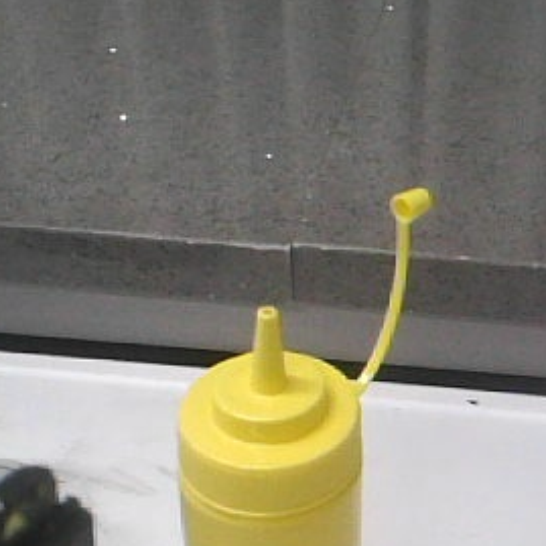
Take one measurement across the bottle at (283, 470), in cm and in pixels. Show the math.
Actual size ≈ 5.8 cm
Edges: (182, 456), (359, 482)
Size in pixels = √((359 − 182)² + (482 − 456)²) = 179 px
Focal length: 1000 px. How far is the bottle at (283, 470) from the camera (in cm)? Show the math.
Distance = focal length × actual size / size in pixels = 1000 × 5.8 / 179 = 32.4 cm
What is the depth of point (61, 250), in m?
0.57
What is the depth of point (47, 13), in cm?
89.1
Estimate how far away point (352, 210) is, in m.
0.59
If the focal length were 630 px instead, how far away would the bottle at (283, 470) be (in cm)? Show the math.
Distance = focal length × actual size / size in pixels = 630 × 5.8 / 179 = 20.4 cm
